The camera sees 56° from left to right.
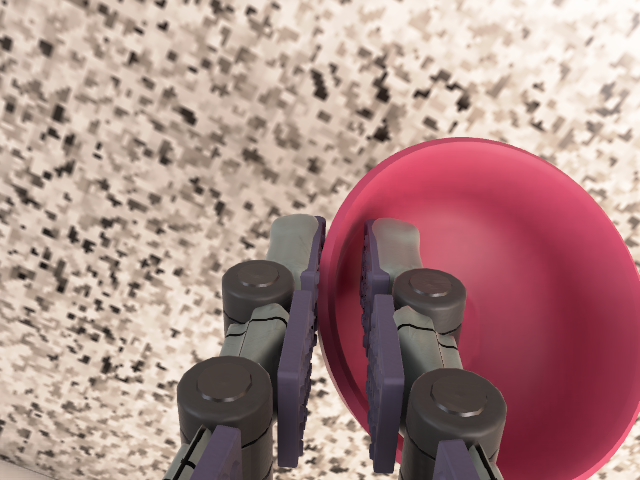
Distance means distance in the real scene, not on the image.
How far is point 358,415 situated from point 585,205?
0.082 m

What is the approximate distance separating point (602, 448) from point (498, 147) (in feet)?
0.246

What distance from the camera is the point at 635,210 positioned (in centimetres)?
26.4

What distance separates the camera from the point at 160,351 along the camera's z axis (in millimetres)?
312

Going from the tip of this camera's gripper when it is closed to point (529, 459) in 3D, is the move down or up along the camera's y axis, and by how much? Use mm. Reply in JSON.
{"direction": "down", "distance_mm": 40}

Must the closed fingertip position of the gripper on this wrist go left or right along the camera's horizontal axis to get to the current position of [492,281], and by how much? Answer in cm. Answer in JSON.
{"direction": "right", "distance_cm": 4.5}

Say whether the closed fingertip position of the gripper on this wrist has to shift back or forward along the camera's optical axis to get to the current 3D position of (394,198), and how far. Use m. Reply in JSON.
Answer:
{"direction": "forward", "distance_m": 0.020}

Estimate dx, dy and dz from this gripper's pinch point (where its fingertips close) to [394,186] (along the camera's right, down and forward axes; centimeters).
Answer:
(1.4, -2.6, 1.3)

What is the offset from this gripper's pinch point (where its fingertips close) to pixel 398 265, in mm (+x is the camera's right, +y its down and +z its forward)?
(12, -7, -12)

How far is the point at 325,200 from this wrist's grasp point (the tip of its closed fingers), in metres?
0.132

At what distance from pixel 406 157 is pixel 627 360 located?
0.243 feet

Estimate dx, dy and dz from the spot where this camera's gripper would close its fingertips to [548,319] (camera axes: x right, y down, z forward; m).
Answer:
(0.060, 0.010, 0.032)

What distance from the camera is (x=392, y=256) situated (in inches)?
5.16

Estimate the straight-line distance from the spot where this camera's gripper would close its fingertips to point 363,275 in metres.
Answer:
0.008

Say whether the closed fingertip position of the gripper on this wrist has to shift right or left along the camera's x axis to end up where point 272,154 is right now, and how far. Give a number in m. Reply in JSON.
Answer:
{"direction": "left", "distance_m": 0.026}

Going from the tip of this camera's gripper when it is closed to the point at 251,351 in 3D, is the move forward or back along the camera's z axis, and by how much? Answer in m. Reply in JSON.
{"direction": "back", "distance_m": 0.035}

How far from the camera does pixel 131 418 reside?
33.6 centimetres

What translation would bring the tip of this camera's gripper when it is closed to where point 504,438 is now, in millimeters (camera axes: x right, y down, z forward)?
(42, 39, 16)

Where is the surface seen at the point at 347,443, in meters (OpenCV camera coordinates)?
(0.015, 0.115, 0.339)

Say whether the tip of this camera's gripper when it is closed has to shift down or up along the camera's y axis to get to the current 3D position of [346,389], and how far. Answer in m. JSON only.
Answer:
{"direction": "down", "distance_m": 0.019}
